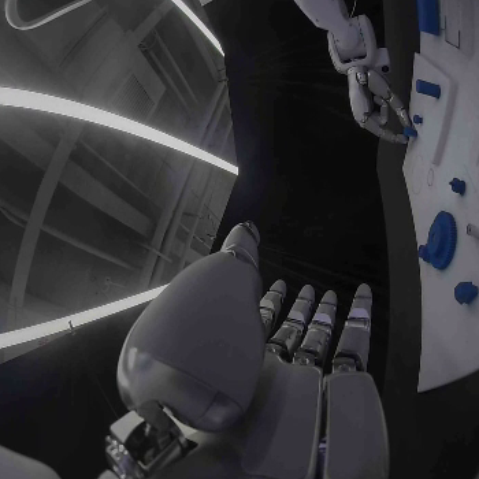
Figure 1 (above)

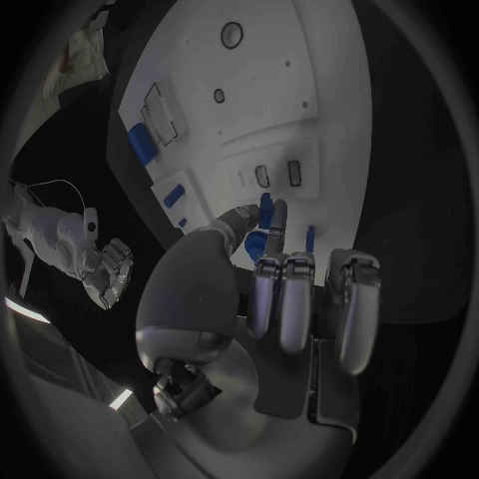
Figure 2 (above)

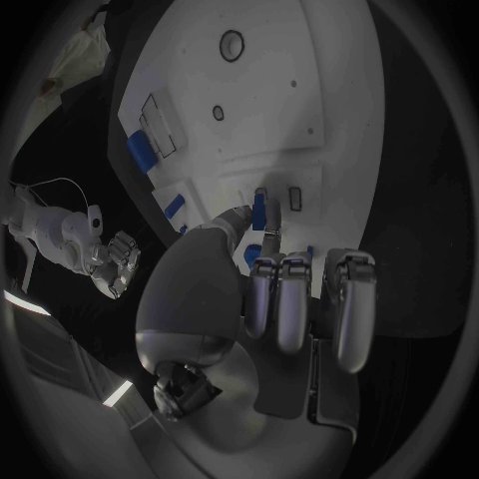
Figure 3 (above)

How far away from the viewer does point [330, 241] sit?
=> 0.14 m.
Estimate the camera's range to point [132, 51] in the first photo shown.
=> 1.76 m.
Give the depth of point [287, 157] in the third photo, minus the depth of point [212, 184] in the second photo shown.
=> -0.09 m.
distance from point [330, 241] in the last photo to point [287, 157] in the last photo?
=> 0.09 m.
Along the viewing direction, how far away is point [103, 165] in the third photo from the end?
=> 1.81 m.
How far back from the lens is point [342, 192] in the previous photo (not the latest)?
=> 0.12 m.
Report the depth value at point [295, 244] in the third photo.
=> 0.18 m.
